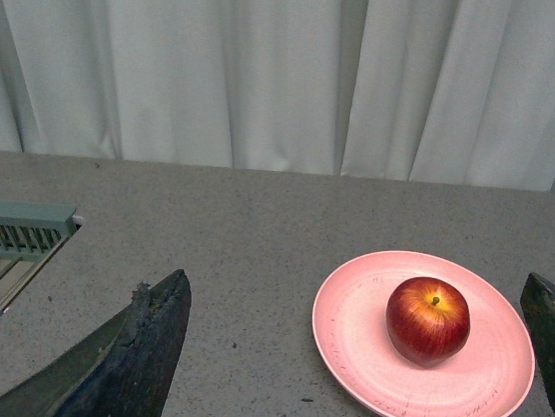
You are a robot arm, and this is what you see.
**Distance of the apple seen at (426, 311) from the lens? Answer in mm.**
369 mm

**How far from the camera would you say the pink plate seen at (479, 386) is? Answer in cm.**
38.2 cm

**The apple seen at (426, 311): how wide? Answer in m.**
0.077 m

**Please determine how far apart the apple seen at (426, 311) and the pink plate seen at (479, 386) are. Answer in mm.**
95 mm

